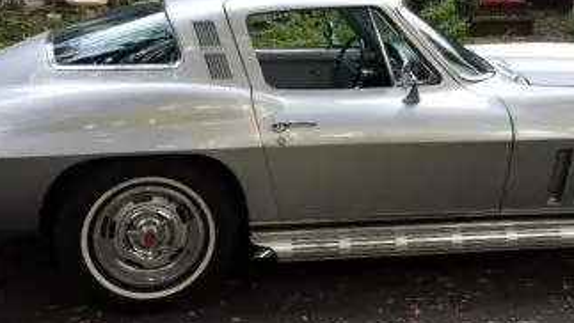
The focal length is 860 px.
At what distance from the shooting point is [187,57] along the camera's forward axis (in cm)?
383

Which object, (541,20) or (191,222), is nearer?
(191,222)

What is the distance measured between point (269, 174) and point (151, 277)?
688mm

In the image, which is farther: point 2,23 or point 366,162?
point 2,23

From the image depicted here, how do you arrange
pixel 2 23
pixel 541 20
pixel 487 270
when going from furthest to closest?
pixel 541 20 → pixel 2 23 → pixel 487 270

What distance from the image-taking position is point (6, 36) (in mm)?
7764

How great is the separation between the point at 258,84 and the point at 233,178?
0.43m

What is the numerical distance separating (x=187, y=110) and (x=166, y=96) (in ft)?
0.37

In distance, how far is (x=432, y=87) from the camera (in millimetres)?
3913

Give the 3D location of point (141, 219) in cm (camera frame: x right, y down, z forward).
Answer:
(-62, 25, 373)

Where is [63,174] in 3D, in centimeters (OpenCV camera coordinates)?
(-94, 5, 368)

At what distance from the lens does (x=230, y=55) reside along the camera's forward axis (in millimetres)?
3824

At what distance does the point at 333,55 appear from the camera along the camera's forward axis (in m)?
4.59

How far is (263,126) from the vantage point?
3.70 meters

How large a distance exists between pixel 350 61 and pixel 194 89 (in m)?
1.03

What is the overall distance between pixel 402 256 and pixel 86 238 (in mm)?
1450

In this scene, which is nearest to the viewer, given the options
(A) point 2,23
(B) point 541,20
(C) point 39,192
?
(C) point 39,192

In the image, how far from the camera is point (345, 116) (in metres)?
3.76

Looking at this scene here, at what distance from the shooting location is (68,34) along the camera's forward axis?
435 centimetres

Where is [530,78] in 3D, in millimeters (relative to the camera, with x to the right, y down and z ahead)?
(1197, -406, 4158)

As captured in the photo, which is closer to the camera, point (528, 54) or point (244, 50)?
point (244, 50)

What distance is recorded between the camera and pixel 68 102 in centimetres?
365

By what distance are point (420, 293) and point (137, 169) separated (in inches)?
56.5
